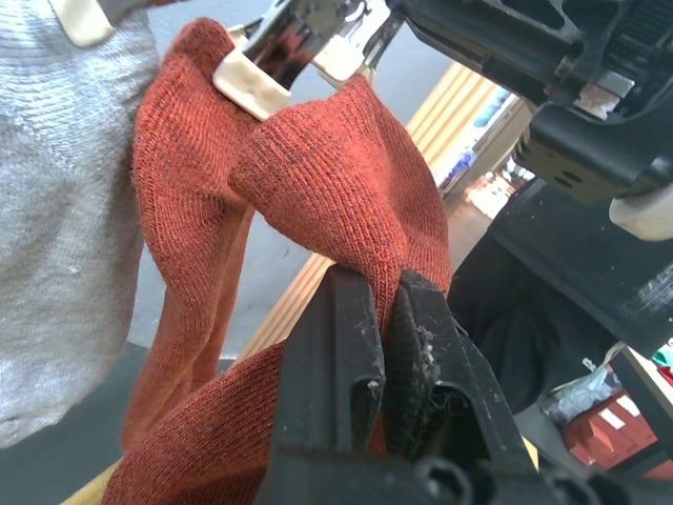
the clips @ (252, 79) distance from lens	13.1 centimeters
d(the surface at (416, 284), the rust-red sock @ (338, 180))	2.6 centimeters
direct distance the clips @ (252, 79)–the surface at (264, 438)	10.4 centimeters
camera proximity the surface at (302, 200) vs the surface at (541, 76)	the surface at (302, 200)
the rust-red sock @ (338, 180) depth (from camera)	8.3 centimeters
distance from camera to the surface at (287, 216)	8.7 centimeters
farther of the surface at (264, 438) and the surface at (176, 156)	the surface at (176, 156)
